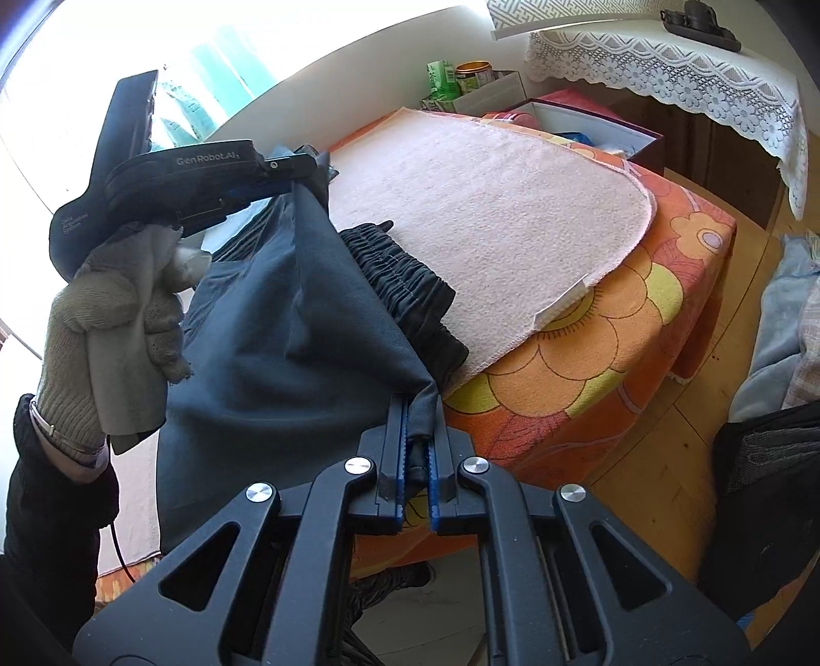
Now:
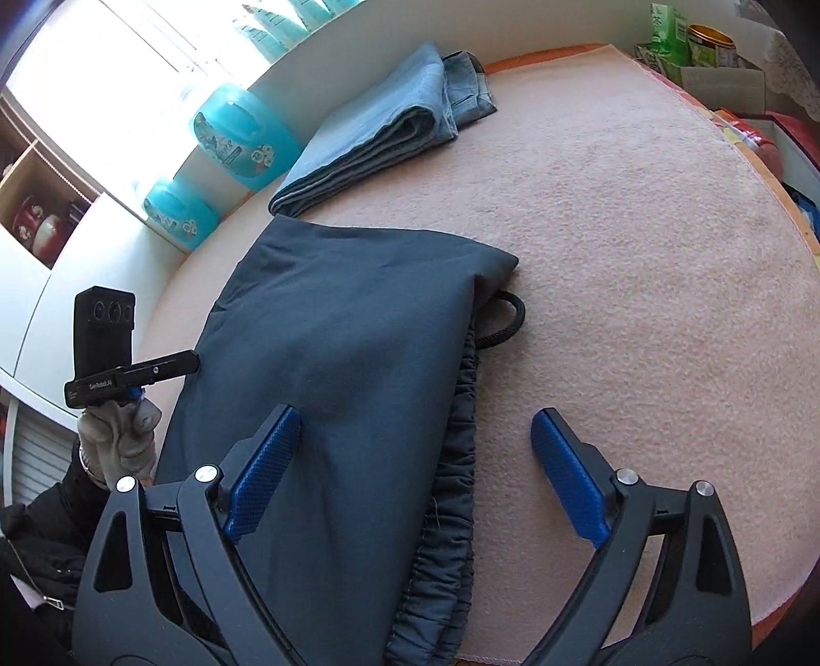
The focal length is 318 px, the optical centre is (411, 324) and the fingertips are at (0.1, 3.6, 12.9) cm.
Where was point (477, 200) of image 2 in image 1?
[347, 210]
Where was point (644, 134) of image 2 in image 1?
[430, 145]
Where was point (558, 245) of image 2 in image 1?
[398, 204]
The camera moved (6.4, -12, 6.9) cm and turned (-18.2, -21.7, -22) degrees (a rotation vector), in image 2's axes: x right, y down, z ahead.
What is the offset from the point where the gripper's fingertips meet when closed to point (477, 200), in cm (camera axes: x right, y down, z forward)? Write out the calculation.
Same point in image 1: (347, 210)
Lens distortion: small
Without the rotation = (347, 210) rotated by (18.2, 21.7, 22) degrees = (548, 78)
Disparity in y = 78 - 200 = -122 px
Pixels from centre = 78 - 324 = -246 px
Depth = (focal length × move down - pixels from centre × move ahead) / disparity = (318 × (-12) - (-246) × 6.9) / (-122) = (-3816 - (-1697.4)) / (-122) = -2118.6 / (-122) = 17.4 cm
Right of the camera ≈ 3.9 cm
Down from the camera ≈ -7.3 cm
From the fingertips = (right, down, depth) - fingertips = (3.9, -7.3, 17.4) - (0.1, 3.6, 12.9) = (3.8, -10.9, 4.5) cm
If I closed now, would that point be between the fingertips? no
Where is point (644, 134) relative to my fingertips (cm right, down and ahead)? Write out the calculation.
Same point in image 1: (430, 145)
Lens distortion: too large to triangulate
Estimated depth ≈ 12.5 cm
Right of the camera ≈ 14.0 cm
Down from the camera ≈ -11.4 cm
From the fingertips = (right, down, depth) - fingertips = (14.0, -11.4, 12.5) - (0.1, 3.6, 12.9) = (13.9, -15.0, -0.4) cm
If I closed now, would that point be between the fingertips? no
